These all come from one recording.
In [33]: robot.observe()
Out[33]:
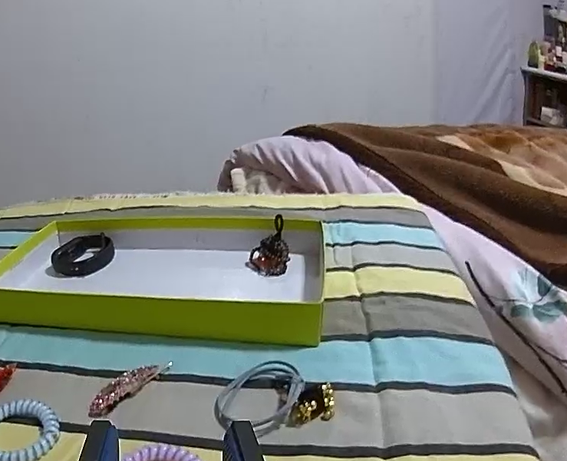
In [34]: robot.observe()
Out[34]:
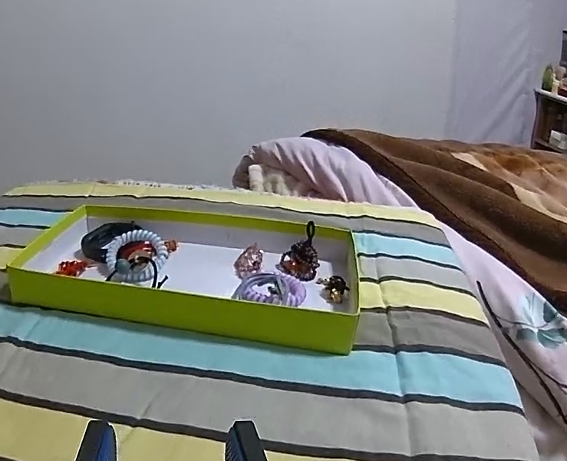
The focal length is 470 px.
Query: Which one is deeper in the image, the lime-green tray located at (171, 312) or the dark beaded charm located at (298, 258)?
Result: dark beaded charm
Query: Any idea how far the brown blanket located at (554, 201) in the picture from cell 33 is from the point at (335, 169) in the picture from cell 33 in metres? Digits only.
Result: 0.359
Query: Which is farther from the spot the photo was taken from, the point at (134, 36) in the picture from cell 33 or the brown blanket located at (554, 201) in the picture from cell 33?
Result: point at (134, 36) in the picture from cell 33
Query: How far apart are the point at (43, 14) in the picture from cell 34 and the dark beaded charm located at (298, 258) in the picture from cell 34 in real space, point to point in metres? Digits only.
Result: 1.192
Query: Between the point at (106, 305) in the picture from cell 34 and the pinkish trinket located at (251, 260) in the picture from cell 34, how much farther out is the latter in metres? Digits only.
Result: 0.092
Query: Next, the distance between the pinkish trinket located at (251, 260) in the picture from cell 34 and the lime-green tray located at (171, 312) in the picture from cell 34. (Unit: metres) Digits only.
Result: 0.112
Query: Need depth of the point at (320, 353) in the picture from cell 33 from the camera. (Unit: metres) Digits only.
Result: 0.304
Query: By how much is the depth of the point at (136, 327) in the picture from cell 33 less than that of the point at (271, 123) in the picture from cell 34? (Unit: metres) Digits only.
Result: 1.282
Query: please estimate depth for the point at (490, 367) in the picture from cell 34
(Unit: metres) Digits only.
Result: 0.325
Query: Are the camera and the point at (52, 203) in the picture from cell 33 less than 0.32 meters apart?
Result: no
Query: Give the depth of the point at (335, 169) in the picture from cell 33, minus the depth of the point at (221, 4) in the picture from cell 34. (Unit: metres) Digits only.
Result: -0.621
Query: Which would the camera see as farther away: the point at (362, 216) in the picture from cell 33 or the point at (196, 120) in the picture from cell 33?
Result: point at (196, 120) in the picture from cell 33
